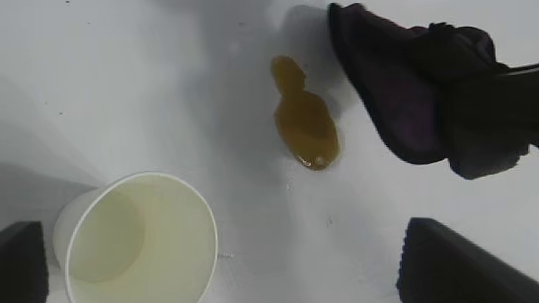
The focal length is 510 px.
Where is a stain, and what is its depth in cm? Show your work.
Position in the image: (305, 123)
Opposite edges: (272, 59), (326, 167)
Apparent size = sqrt((326 - 272)^2 + (167 - 59)^2) = 121 px
True size ≈ 8.9 cm
Distance from the camera = focal length * true size / apparent size = 510 * 8.9 / 121 = 37.5 cm
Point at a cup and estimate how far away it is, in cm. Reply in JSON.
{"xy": [136, 266], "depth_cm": 29.8}
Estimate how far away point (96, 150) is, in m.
0.30
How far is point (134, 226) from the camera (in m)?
0.30
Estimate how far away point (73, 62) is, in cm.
29.2
